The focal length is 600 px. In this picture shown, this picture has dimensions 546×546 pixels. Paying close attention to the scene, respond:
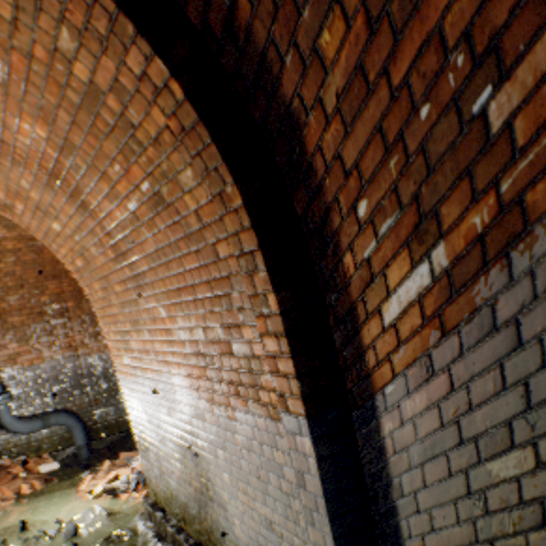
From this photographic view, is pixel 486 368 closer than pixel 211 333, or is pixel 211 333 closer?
pixel 486 368

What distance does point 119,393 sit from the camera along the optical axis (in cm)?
1189

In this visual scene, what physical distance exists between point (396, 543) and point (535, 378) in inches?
46.0

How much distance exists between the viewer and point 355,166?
7.02 ft

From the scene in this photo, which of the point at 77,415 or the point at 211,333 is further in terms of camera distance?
the point at 77,415

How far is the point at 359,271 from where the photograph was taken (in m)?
2.27

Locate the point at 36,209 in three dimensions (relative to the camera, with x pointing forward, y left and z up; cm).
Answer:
(604, 219, 52)

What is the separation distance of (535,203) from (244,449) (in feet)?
9.11

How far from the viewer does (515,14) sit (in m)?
1.52

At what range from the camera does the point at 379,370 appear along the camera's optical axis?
227 cm

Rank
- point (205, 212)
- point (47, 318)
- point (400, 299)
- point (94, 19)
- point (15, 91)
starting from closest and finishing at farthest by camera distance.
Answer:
point (400, 299) < point (94, 19) < point (205, 212) < point (15, 91) < point (47, 318)

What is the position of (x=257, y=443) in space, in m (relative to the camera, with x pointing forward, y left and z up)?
(3.59, 0.09, -1.06)

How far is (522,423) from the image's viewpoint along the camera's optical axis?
1670 mm

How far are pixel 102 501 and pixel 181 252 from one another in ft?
19.5

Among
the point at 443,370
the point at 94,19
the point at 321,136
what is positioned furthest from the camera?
the point at 94,19

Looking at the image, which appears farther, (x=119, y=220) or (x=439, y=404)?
(x=119, y=220)

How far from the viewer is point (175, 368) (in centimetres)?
487

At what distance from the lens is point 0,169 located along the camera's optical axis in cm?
548

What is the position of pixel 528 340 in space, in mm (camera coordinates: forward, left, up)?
(1619, -713, -192)

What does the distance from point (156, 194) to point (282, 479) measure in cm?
177

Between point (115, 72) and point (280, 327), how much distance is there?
136cm

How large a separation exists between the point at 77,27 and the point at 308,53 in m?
1.17

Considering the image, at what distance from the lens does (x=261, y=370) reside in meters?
3.28
